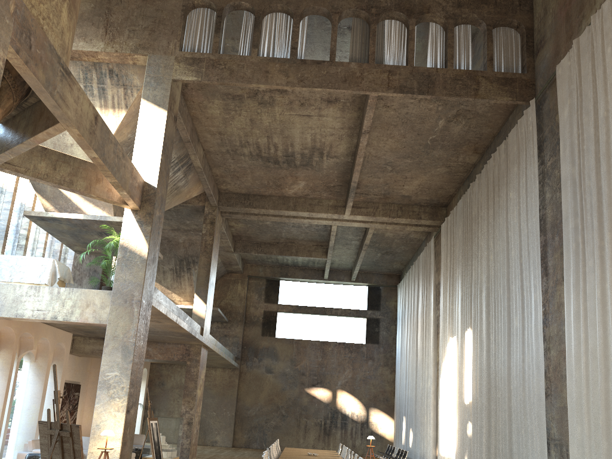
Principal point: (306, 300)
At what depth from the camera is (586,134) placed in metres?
8.85

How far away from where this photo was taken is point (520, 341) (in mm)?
10995

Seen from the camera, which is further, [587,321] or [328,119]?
[328,119]

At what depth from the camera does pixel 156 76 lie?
11548 mm

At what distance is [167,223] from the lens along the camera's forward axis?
68.1 feet

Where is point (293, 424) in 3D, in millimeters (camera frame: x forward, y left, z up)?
(26300, 613, -6215)

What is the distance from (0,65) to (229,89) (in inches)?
349

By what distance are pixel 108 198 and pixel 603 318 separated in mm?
9087

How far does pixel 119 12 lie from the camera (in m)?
11.9

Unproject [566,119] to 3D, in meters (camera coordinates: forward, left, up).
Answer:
(9.61, -4.76, 3.31)

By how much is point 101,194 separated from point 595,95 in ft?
29.7

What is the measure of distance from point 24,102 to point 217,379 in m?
19.4

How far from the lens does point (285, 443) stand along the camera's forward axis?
1028 inches

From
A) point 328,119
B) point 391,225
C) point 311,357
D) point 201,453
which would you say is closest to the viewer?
point 328,119

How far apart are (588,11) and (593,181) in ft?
11.3

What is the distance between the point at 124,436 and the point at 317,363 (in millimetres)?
17438

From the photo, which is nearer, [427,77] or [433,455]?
[427,77]

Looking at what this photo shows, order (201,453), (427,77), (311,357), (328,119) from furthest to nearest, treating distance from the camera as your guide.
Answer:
(311,357) → (201,453) → (328,119) → (427,77)

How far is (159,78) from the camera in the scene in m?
11.5

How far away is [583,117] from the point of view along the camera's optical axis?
354 inches

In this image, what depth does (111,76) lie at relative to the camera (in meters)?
12.2

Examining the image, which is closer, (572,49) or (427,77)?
(572,49)

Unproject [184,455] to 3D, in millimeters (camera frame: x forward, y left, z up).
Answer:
(16857, 3903, -4961)
